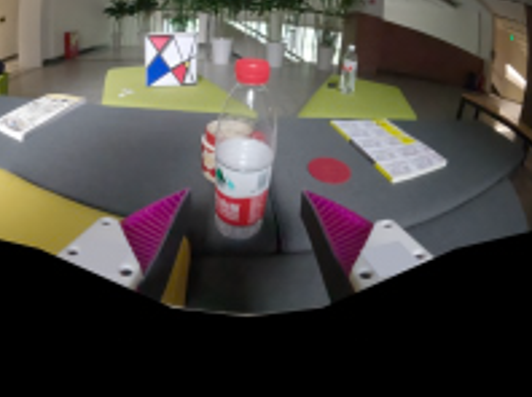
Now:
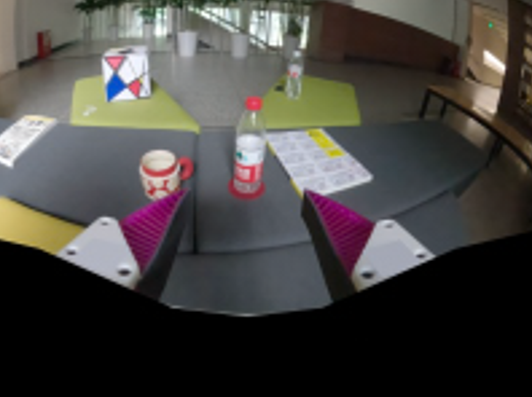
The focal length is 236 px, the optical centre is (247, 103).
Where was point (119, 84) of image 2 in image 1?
[162, 67]
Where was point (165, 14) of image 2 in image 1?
[197, 24]
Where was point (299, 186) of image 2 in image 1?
[385, 169]
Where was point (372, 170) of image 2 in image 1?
[446, 156]
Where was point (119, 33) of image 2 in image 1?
hidden
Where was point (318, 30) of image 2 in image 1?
[352, 43]
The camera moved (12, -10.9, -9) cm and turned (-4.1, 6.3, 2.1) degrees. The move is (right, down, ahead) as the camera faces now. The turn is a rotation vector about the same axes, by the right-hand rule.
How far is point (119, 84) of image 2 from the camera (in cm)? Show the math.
In image 1: (162, 67)
Lens distortion: too large to triangulate
Depth by eye ≈ 92.5 cm
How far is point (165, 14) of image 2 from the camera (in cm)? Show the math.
In image 1: (197, 24)
Lens distortion: too large to triangulate
Depth by eye ≈ 541.8 cm
